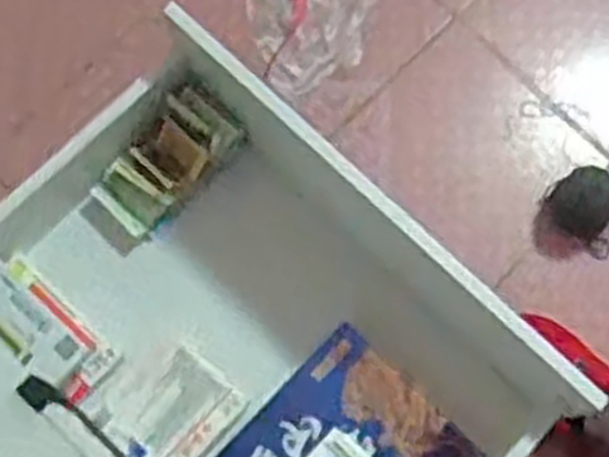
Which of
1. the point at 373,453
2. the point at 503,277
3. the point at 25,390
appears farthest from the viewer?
the point at 503,277

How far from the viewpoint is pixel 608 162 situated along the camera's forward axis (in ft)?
4.512

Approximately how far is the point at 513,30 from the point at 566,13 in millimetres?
81

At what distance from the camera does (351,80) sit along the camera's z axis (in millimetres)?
1408

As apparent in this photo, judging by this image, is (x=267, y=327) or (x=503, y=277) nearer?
(x=267, y=327)

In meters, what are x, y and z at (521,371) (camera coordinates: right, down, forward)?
(0.193, 0.127, 0.892)

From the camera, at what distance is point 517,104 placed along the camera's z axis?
4.539 feet

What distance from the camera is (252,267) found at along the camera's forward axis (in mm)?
935

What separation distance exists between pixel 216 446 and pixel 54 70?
0.712 meters

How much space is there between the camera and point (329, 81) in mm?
1403

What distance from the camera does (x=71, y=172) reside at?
2.970ft

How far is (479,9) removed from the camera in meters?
1.465

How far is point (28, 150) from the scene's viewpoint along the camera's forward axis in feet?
4.562

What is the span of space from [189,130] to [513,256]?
0.574 metres

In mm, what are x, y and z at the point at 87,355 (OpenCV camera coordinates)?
(-184, 107, 876)

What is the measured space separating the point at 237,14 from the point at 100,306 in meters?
0.627

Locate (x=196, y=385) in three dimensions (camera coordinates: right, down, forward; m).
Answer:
(-0.093, 0.136, 0.888)

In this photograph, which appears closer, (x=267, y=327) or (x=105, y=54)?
(x=267, y=327)

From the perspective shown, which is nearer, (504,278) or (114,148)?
(114,148)

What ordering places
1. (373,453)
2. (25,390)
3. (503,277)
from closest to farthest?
(25,390)
(373,453)
(503,277)

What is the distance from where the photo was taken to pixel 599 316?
1.311 m

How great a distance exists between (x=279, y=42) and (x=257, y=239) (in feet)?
1.734

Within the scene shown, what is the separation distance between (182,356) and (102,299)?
8.8 cm
